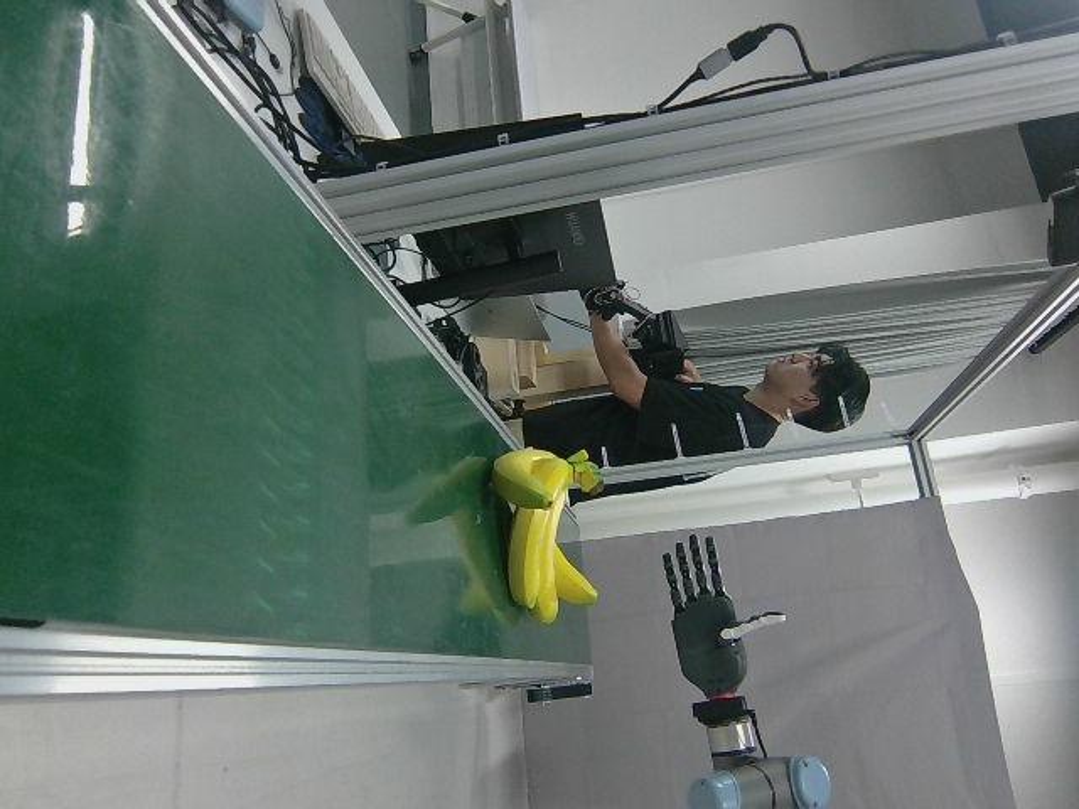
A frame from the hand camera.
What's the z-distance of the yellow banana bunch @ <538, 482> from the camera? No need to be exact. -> 84cm
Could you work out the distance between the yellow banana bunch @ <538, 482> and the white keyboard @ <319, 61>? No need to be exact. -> 80cm
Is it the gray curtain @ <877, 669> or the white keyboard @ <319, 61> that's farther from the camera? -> the gray curtain
